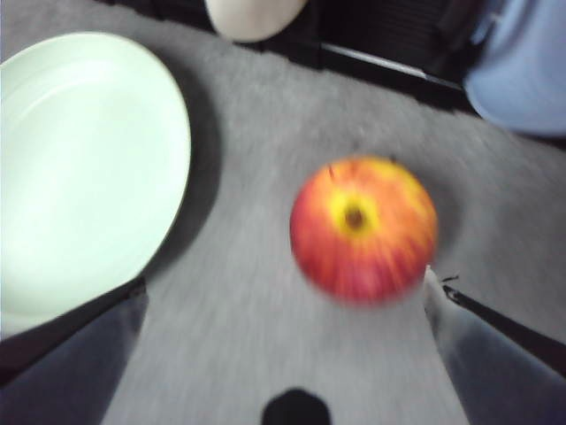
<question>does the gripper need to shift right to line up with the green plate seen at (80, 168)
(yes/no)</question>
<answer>No</answer>
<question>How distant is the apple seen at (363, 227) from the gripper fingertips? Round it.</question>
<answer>6 cm</answer>
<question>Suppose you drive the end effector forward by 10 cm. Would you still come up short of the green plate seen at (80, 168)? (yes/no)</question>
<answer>Yes</answer>
